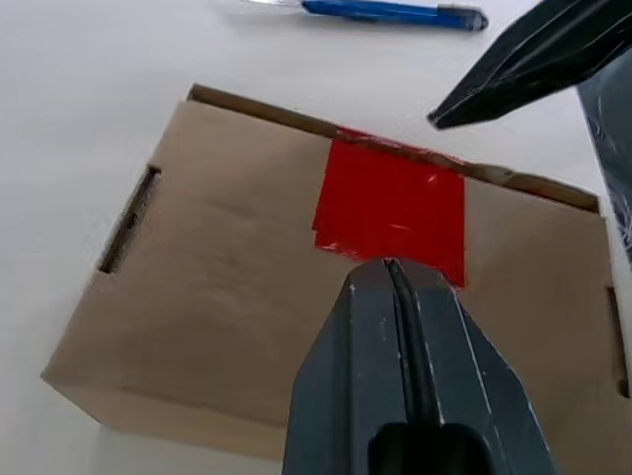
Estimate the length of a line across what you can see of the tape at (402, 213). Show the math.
Physical size ≈ 4.1 cm
Opposite edges: (321, 191), (463, 230)
Apparent size = √((463 − 321)² + (230 − 191)²) = 147 px
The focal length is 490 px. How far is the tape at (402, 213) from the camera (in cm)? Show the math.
Depth = focal length × physical size / apparent size = 490 × 4.1 / 147 = 13.7 cm
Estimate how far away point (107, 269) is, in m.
0.112
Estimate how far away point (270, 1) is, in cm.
25.9
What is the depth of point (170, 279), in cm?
11.3
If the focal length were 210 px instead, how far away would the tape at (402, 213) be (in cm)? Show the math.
Depth = focal length × physical size / apparent size = 210 × 4.1 / 147 = 5.9 cm
